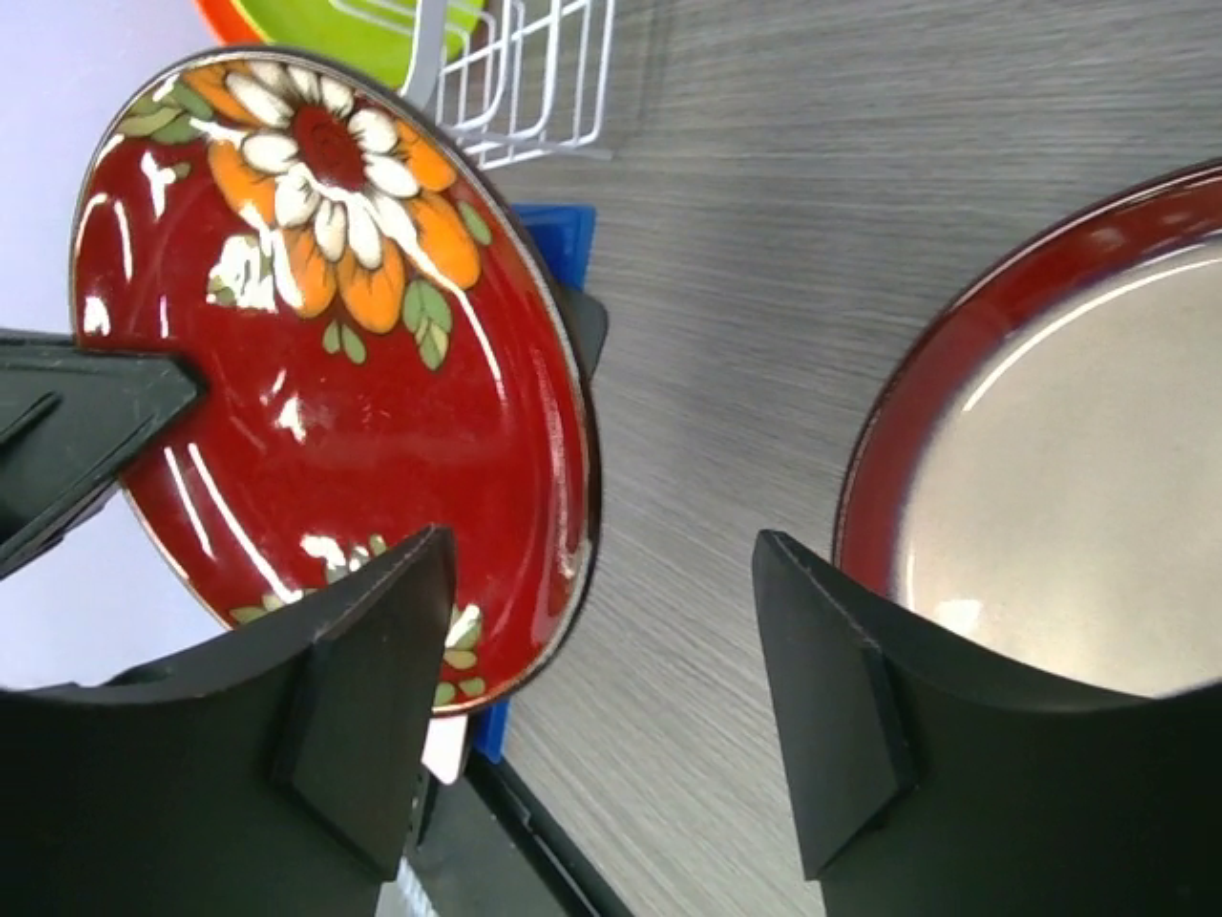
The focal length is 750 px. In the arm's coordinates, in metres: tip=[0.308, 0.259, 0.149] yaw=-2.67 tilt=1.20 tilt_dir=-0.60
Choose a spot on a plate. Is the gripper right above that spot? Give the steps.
Plate: pixel (327, 325)
Going straight down, the gripper lands at: (599, 547)
Offset right in the image ≈ -0.060 m
Offset up in the image ≈ 0.051 m
Image right, in the arm's axes = (cos(yaw), sin(yaw)) = (cos(-2.67), sin(-2.67)) = (-0.891, -0.454)
Image up, in the arm's axes = (-sin(yaw), cos(yaw)) = (0.454, -0.891)
Move = offset right · image right + offset up · image up = -0.060 · (-0.891, -0.454) + 0.051 · (0.454, -0.891) = (0.077, -0.018) m
Goal = tip + move = (0.308, 0.259) + (0.077, -0.018) = (0.385, 0.241) m
Length of the move = √(0.077² + (-0.018)²) = 0.079 m
Lined up (within 0.02 m)? 0.079 ≥ 0.02, so no
